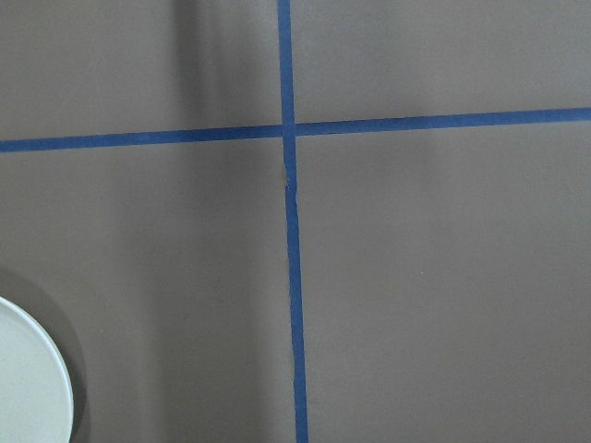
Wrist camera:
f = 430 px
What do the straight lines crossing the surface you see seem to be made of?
Probably adhesive tape

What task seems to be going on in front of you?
No clear task is under way; I only see a mostly empty surface with a round object at its edge.

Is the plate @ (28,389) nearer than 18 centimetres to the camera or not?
No

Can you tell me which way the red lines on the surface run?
The lines are blue rather than red, and they cross each other roughly at right angles.

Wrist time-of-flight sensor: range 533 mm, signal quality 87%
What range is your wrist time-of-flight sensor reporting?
My wrist time-of-flight sensor is reporting a range of 533 mm.

